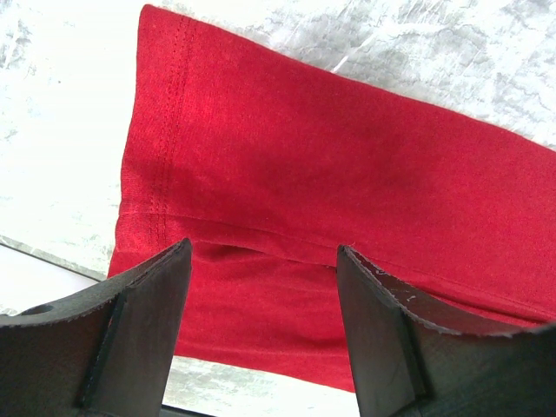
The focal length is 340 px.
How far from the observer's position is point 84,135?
0.628ft

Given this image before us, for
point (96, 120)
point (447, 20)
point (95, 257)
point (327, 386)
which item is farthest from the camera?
point (327, 386)

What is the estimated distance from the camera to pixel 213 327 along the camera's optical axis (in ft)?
0.86

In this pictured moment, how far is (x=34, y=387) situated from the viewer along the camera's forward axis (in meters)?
0.06

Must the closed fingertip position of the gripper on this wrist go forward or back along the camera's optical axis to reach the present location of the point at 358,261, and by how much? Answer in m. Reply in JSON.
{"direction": "back", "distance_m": 0.029}

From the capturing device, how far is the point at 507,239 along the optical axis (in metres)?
0.23

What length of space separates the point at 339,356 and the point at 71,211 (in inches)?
8.86

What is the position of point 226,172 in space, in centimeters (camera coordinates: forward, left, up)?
(20.0, 3.0, 2.2)

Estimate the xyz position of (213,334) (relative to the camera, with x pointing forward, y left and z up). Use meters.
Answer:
(0.266, 0.050, -0.097)

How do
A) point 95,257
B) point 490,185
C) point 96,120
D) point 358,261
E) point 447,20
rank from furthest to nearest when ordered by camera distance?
point 95,257 → point 490,185 → point 96,120 → point 447,20 → point 358,261

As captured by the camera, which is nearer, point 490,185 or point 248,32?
point 248,32

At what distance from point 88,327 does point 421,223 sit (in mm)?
200

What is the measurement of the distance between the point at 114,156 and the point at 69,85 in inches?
1.67

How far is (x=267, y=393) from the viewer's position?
31.6 cm

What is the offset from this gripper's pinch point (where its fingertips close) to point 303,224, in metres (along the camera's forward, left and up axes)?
(0.068, -0.023, 0.009)

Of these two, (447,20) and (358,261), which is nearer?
(358,261)

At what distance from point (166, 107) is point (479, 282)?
0.774 feet

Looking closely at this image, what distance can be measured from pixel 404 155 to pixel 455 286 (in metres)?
0.11

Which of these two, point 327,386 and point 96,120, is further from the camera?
point 327,386

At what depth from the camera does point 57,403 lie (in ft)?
0.21

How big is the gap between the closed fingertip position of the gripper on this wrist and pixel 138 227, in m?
0.07

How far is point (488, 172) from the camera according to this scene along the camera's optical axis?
0.667 ft

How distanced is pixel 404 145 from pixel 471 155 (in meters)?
0.04

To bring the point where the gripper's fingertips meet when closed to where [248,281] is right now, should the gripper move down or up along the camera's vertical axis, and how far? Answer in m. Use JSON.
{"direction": "down", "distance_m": 0.032}

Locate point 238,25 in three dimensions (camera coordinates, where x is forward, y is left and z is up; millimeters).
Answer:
(166, 19, 91)

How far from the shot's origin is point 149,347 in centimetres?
10.3

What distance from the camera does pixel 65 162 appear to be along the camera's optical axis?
0.20 m
